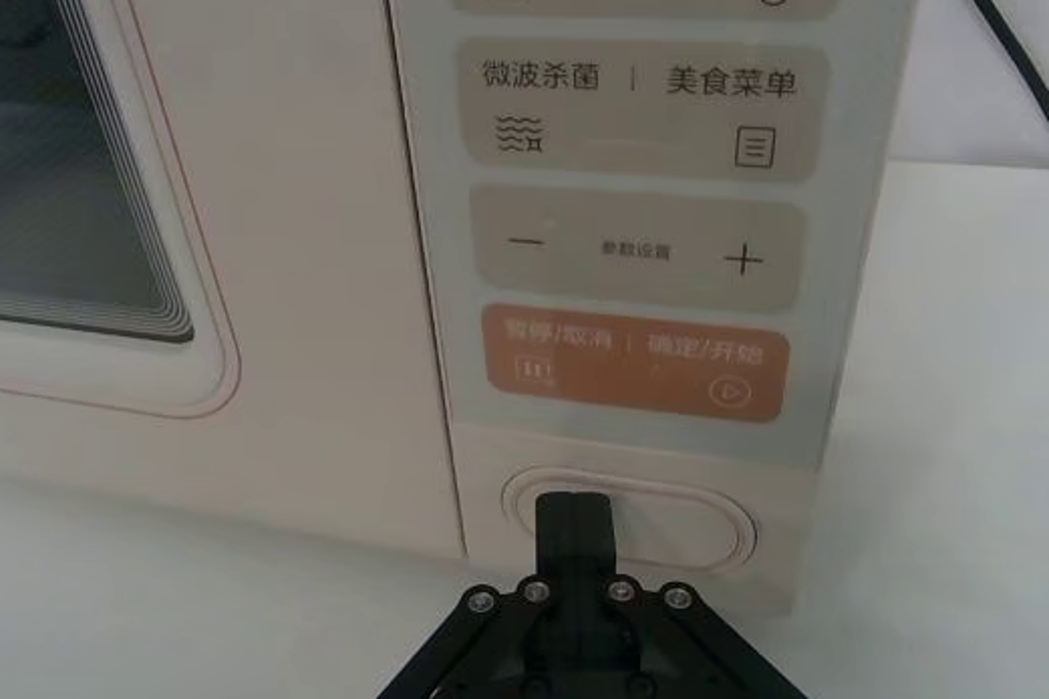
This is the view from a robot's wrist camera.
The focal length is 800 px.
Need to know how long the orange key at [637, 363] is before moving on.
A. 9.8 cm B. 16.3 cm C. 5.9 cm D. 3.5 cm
C
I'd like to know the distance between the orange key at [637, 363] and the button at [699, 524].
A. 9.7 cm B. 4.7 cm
B
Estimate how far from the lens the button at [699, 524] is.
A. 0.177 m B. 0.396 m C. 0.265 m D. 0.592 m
A
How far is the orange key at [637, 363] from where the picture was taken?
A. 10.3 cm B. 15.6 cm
B
